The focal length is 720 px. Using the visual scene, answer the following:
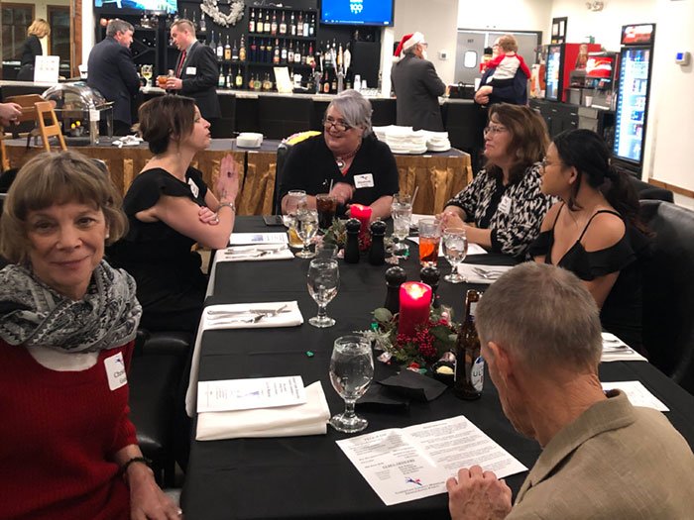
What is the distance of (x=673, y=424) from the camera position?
5.20 feet

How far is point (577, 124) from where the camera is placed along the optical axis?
11.7m

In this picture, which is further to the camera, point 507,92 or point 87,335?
point 507,92

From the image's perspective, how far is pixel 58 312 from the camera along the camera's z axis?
1.51 metres

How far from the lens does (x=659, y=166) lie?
30.3ft

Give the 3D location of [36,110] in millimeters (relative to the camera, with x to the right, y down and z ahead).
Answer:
(-2197, -1058, 5062)

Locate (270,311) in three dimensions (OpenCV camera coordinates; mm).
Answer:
(-237, 159, 2211)

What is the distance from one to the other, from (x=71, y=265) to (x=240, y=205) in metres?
4.05

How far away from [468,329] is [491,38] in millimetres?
13798

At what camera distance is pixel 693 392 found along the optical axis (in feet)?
7.59

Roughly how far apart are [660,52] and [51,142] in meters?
7.52

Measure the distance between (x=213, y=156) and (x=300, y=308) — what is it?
3.47 metres

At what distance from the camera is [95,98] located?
18.8ft

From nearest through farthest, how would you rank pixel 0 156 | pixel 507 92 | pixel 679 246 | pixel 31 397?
pixel 31 397, pixel 679 246, pixel 0 156, pixel 507 92

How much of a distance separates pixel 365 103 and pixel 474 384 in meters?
2.45

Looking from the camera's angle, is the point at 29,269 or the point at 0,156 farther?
the point at 0,156

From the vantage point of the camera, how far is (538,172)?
130 inches

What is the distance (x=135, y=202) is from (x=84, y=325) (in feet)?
4.49

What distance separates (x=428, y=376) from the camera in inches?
69.6

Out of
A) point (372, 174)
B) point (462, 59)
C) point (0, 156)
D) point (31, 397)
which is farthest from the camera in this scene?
point (462, 59)

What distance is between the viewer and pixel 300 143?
390 cm

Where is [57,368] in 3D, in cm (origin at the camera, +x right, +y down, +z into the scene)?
(-62, 23, 153)

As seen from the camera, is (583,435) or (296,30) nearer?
(583,435)
